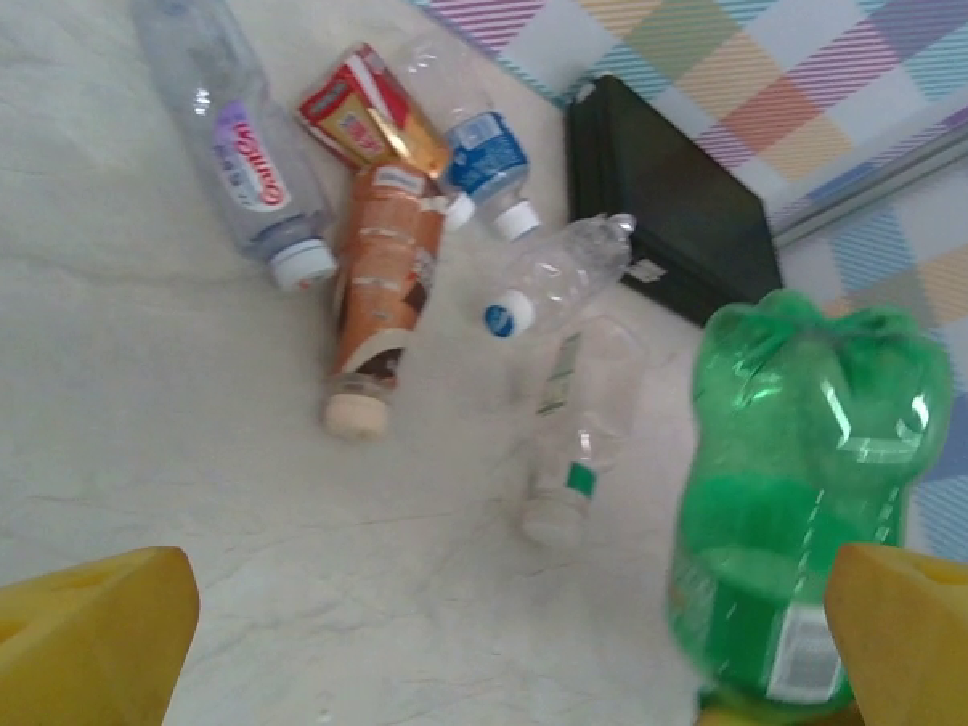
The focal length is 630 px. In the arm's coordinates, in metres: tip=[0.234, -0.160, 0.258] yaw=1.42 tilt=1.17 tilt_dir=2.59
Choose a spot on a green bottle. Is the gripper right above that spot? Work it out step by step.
Green bottle: at (822, 413)
Spot straight below the gripper: (96, 677)
Error right in the picture ≈ 0.081 m
Error up in the picture ≈ 0.045 m
Picture right, in the arm's axes = (cos(yaw), sin(yaw)) = (cos(1.42), sin(1.42)) = (0.150, 0.989)
Picture up, in the arm's axes = (-sin(yaw), cos(yaw)) = (-0.989, 0.150)
Move = error right × picture right + error up × picture up = 0.081 × (0.150, 0.989) + 0.045 × (-0.989, 0.150) = (-0.032, 0.087) m
New position = tip + move = (0.234, -0.160) + (-0.032, 0.087) = (0.202, -0.073) m
Distance to move = √((-0.032)² + 0.087²) = 0.093 m
Lined up (within 0.02 m)? 0.093 ≥ 0.02, so no
